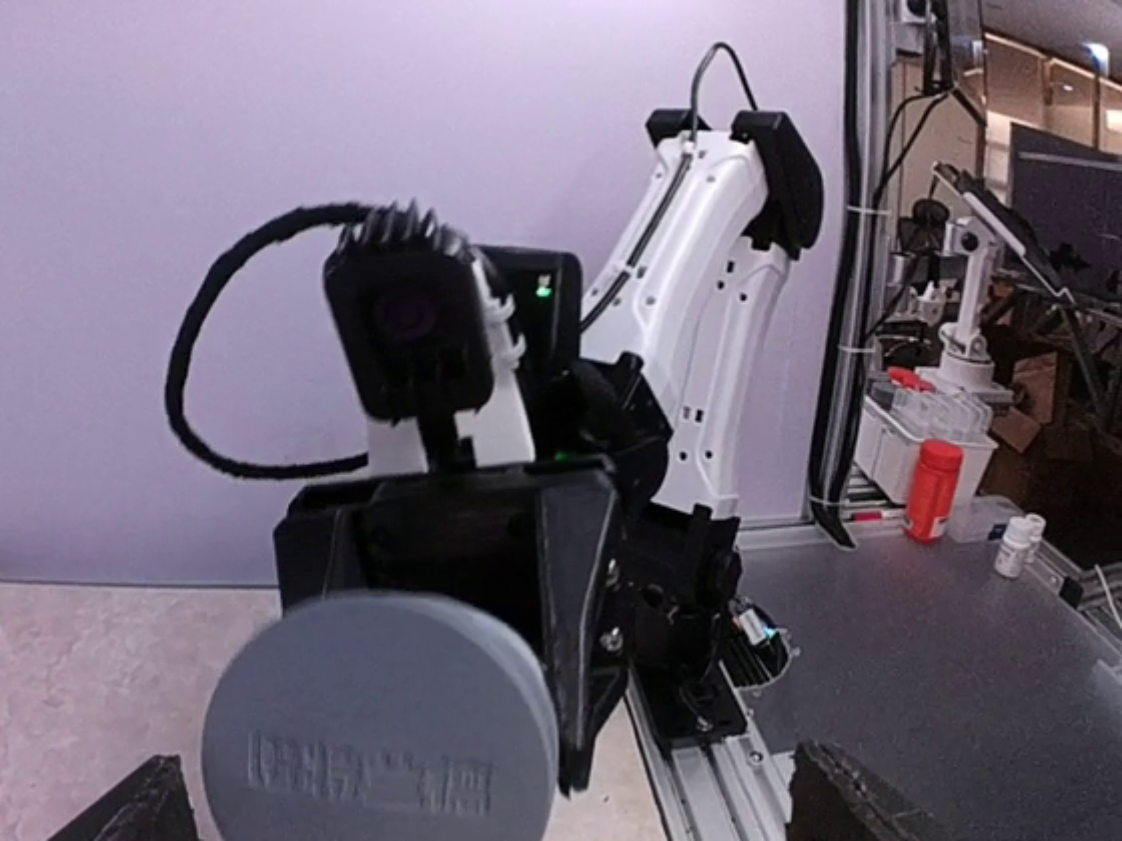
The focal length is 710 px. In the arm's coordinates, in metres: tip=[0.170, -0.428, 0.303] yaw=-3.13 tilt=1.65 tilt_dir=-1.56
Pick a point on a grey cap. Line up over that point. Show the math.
Grey cap: at (381, 751)
Where the gripper would land: (492, 797)
Offset right in the picture ≈ -0.014 m
Offset up in the picture ≈ -0.002 m
Picture right, in the arm's axes = (cos(yaw), sin(yaw)) = (cos(-3.13), sin(-3.13)) = (-1.000, -0.012)
Picture up, in the arm's axes = (-sin(yaw), cos(yaw)) = (0.012, -1.000)
Move = offset right × picture right + offset up × picture up = -0.014 × (-1.000, -0.012) + (-0.002) × (0.012, -1.000) = (0.014, 0.002) m
New position = tip + move = (0.170, -0.428) + (0.014, 0.002) = (0.184, -0.426) m
Distance to move = √(0.014² + 0.002²) = 0.014 m
Lined up to begin with (within 0.02 m)? 0.014 < 0.02, so yes
